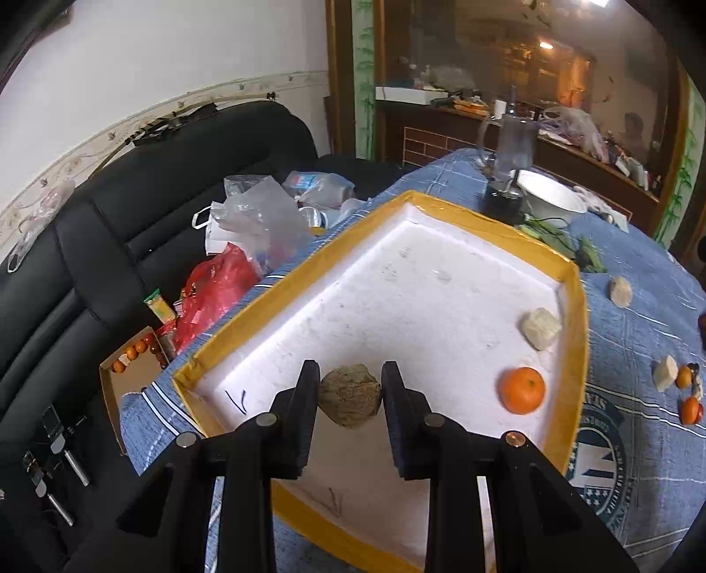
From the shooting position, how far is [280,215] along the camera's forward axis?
561mm

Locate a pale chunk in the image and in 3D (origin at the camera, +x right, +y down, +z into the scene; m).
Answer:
(541, 329), at (0.159, 0.026, 0.186)

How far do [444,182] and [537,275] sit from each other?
243mm

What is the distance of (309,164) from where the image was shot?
1059 millimetres

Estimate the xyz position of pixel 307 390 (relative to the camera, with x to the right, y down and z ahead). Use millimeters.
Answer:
(-16, 35, 97)

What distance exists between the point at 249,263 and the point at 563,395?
0.576m

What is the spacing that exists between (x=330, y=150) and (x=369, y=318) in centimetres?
144.5

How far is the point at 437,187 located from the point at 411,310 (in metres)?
0.274

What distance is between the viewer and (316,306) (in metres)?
0.232

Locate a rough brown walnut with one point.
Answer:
(350,396)

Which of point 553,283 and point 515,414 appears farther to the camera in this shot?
point 553,283

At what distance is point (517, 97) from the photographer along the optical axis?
26.52 inches

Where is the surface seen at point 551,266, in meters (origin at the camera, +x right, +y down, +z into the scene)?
(0.225, -0.035, 0.242)

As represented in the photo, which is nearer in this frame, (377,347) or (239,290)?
(377,347)

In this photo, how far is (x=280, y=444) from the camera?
7.1cm

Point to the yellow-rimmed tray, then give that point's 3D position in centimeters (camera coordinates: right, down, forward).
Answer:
(574, 353), at (18.7, 4.6, 16.7)

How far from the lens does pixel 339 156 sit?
1.126 m

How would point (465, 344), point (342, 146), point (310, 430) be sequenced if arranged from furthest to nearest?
1. point (342, 146)
2. point (465, 344)
3. point (310, 430)

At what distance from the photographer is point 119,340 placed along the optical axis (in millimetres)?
556

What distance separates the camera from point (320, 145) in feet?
4.388
